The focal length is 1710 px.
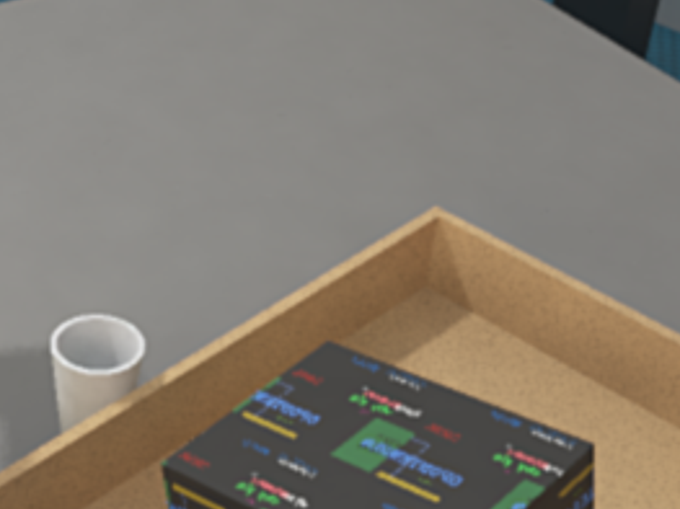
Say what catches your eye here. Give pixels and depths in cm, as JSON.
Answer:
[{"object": "cup", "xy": [99, 352], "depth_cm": 123.7}]

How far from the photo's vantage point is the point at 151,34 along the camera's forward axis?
177.6 centimetres

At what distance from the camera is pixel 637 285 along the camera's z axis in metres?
1.502

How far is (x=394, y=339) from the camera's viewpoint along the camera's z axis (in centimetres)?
139.7

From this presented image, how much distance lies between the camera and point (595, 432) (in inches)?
52.45

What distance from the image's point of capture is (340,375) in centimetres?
117.7

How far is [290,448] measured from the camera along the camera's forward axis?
1.111 meters

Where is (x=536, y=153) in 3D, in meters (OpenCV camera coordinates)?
(0.183, -0.095, 1.661)

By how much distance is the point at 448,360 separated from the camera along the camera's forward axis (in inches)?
54.45

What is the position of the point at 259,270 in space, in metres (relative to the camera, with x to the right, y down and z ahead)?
(-0.068, 0.013, 1.459)

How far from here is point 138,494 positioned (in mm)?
1215
